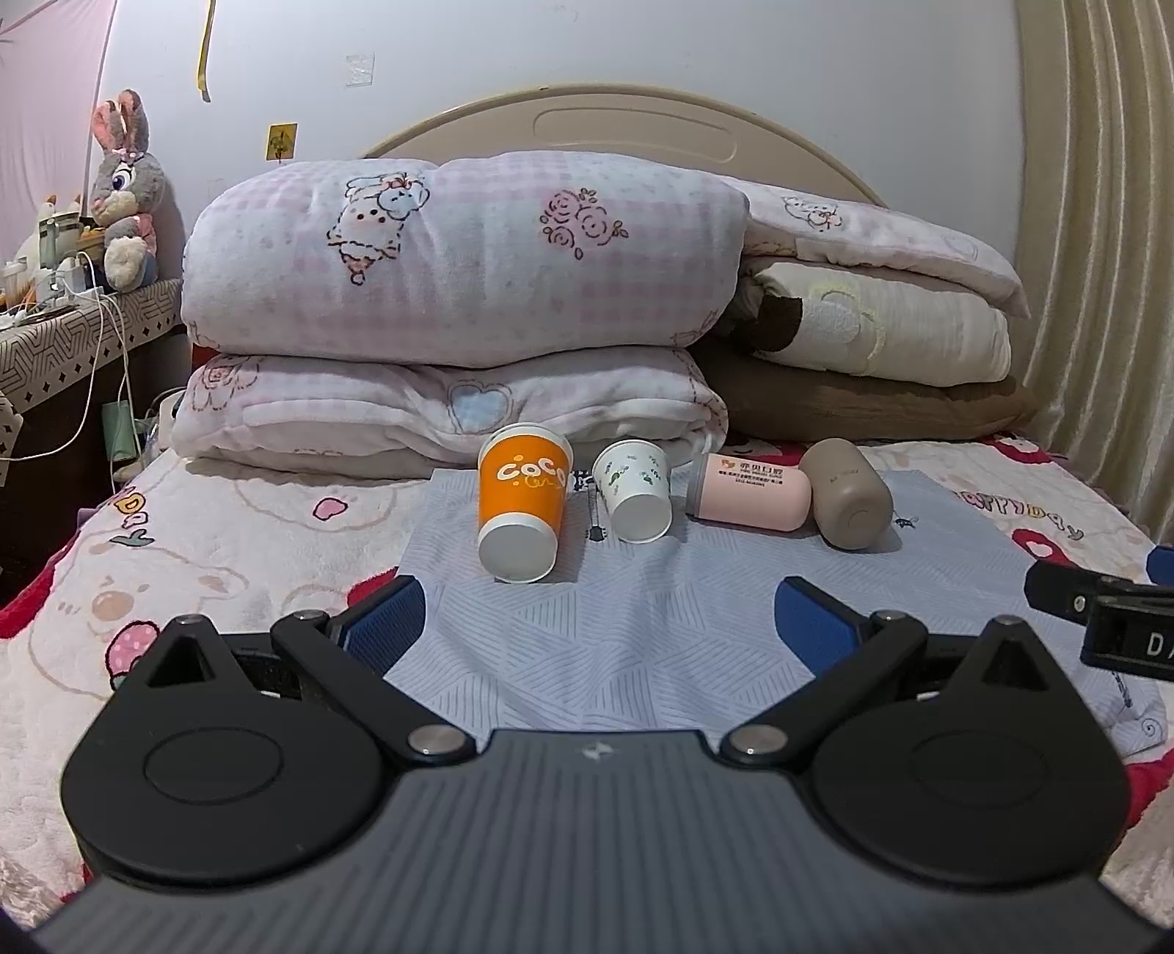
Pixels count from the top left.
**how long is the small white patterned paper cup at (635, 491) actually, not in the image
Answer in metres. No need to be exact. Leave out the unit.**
0.10

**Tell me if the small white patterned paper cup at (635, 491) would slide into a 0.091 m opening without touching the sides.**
Yep.

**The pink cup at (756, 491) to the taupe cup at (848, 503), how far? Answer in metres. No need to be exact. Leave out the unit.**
0.08

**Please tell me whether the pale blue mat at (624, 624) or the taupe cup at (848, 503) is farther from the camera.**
taupe cup

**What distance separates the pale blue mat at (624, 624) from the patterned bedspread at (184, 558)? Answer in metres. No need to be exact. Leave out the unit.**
0.39

